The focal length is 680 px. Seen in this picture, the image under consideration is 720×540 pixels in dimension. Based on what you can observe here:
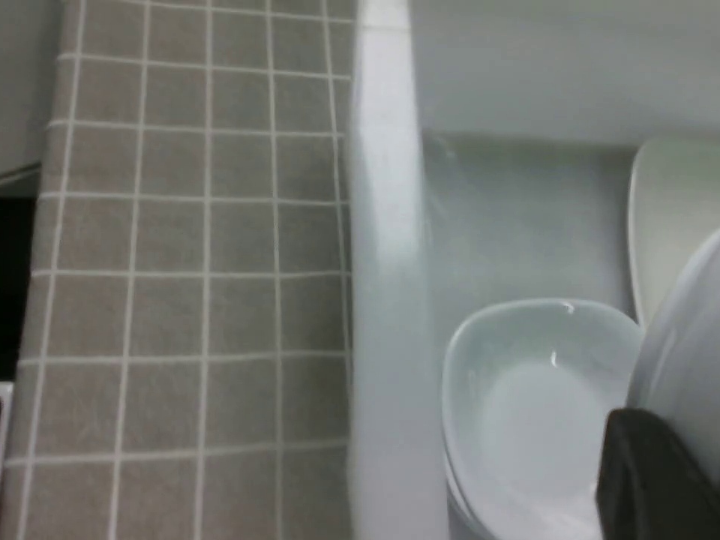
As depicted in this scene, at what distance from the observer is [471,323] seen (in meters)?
0.35

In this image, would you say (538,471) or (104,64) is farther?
(104,64)

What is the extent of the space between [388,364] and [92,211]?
9.07 inches

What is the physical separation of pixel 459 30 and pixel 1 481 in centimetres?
33.9

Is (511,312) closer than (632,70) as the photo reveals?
Yes

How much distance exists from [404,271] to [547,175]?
236 millimetres

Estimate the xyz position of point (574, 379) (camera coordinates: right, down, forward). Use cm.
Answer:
(11.1, 5.7, 34.7)

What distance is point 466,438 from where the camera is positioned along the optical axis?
1.011 ft

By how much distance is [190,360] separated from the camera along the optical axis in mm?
364

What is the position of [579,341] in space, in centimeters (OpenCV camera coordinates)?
(11.9, 3.9, 36.0)

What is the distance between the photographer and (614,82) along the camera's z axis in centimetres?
45.2

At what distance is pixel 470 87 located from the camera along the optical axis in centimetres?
44.0

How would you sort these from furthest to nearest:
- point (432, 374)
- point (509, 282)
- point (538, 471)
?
1. point (509, 282)
2. point (538, 471)
3. point (432, 374)

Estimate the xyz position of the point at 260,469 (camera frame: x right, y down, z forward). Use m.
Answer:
(-0.050, 0.101, 0.348)

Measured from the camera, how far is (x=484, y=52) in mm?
420

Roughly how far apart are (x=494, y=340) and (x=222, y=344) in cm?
14.5

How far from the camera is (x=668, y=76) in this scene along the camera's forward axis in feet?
1.47

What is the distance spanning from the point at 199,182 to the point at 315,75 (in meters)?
0.11

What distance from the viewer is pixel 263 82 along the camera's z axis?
44.2cm

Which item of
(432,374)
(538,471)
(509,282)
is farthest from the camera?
(509,282)

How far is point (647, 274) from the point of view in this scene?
40.7 cm

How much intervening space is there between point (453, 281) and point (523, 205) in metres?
0.08
